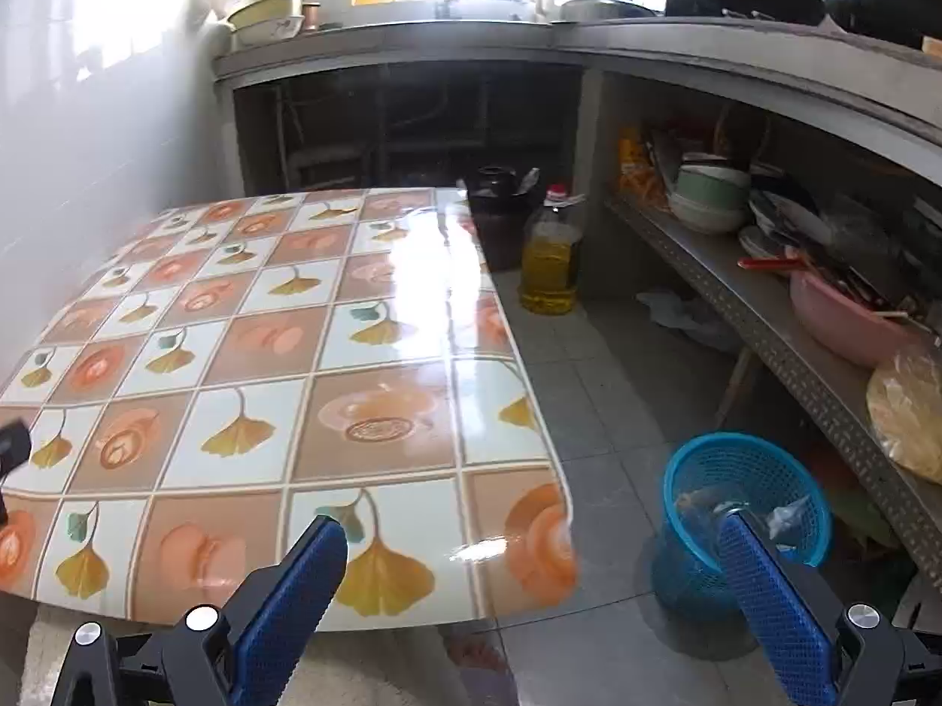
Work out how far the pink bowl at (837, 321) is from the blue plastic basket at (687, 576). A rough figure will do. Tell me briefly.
Close to 402 millimeters.
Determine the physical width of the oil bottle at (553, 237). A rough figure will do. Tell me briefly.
Something like 148 millimeters.
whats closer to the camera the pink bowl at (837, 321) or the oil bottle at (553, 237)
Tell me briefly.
Pretty sure it's the pink bowl.
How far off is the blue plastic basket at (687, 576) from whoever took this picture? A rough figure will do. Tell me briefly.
Roughly 564 millimeters from the viewpoint.
